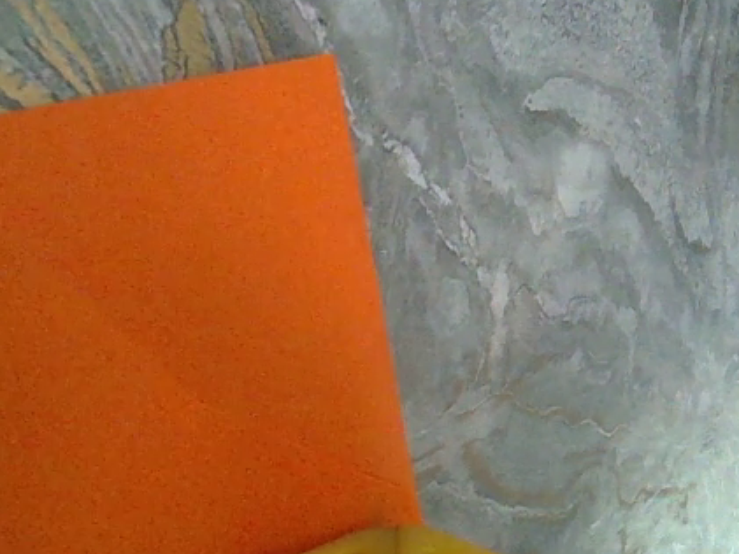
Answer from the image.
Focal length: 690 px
Question: Estimate depth: point <367, 537>. In cm, please.
Answer: 8.4

Question: What depth does the camera see point <480, 474> at, in cm?
Answer: 11.9

Question: Determine whether point <488, 498> or point <239, 475> is closer to the camera.
Answer: point <239, 475>

Question: How far apart, point to point, are point <480, 474> and point <367, 537>, in cm?
Answer: 4.0

Question: What is the true 3D distance from point <488, 498> to point <358, 277>, in cm?
Answer: 5.9

Question: how about point <276, 475>, is it farther than 6 centimetres from the camera
Answer: yes

Question: Depth to point <109, 177>, please. In cm, please.
Answer: 6.2

Question: Could you estimate how far point <358, 277> is from the camera, in cm?
Answer: 8.4

